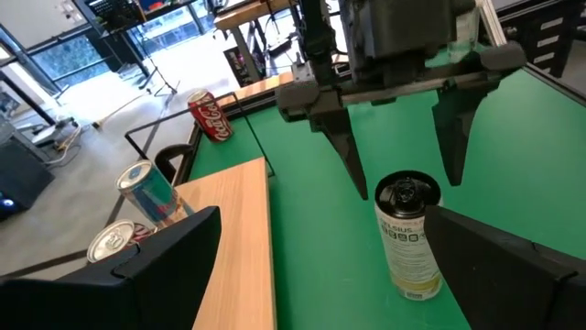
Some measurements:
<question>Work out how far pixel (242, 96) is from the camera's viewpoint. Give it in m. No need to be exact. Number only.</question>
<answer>0.90</answer>
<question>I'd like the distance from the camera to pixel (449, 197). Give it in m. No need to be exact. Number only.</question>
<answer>0.41</answer>
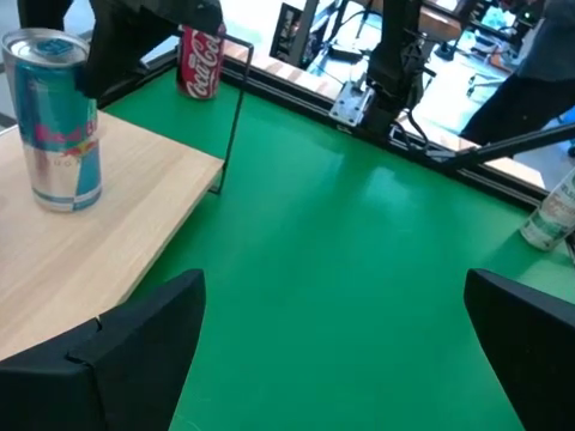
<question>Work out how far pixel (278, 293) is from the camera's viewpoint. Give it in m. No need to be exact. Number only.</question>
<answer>0.39</answer>
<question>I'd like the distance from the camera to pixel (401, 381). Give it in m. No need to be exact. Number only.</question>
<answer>0.35</answer>
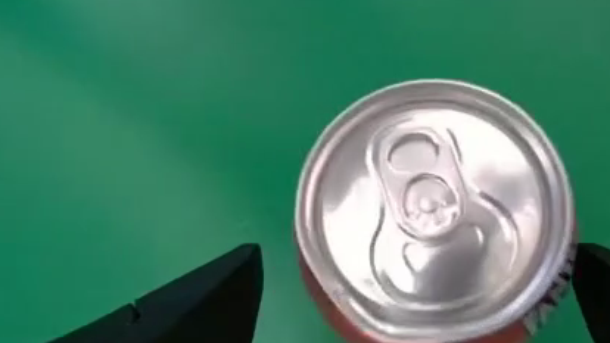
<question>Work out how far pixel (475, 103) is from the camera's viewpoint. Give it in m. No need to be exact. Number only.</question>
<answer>0.10</answer>
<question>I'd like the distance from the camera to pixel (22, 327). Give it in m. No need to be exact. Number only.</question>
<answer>0.24</answer>
